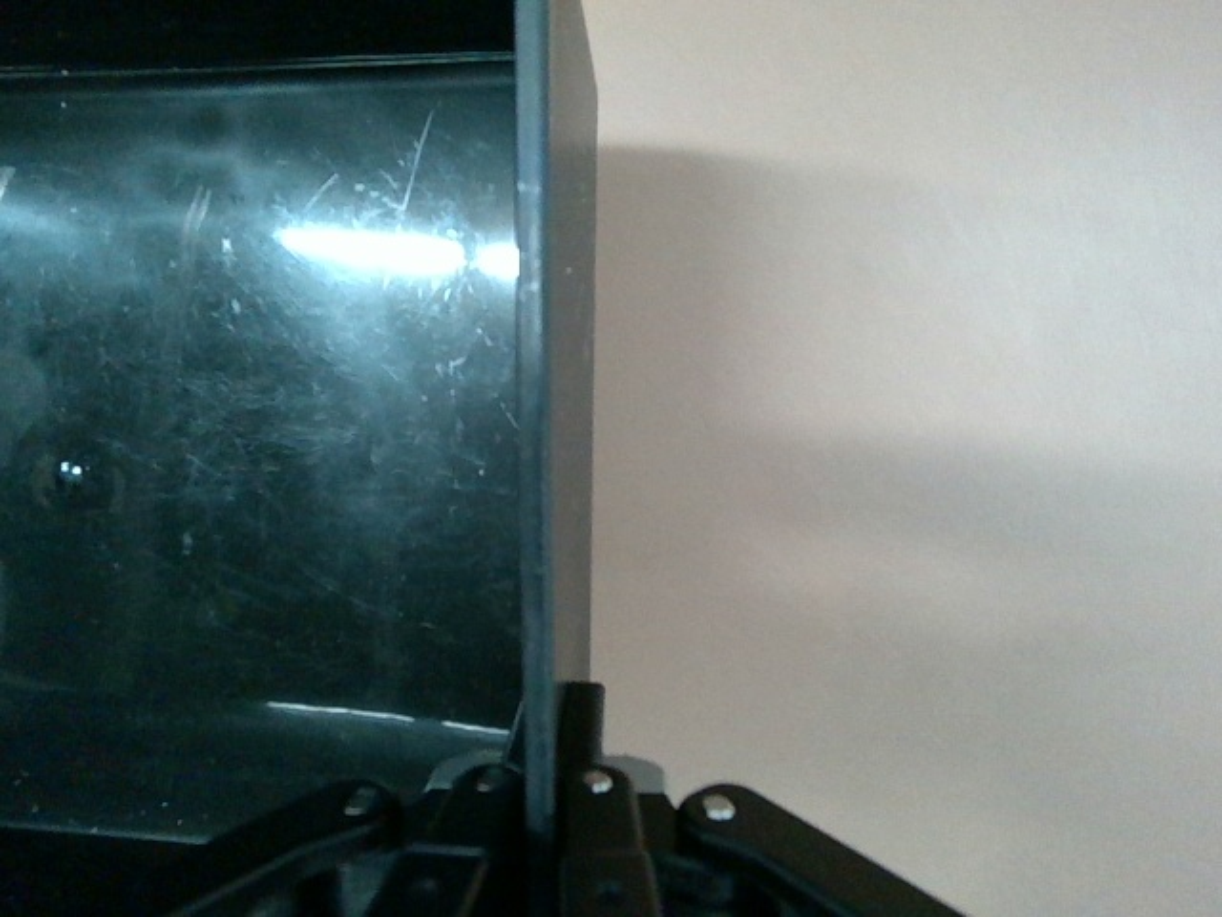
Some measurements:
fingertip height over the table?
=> The tips are 10.1cm up.
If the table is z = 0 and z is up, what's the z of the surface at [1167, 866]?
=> Its height is 0.0cm.
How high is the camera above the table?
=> It's 25.0cm up.
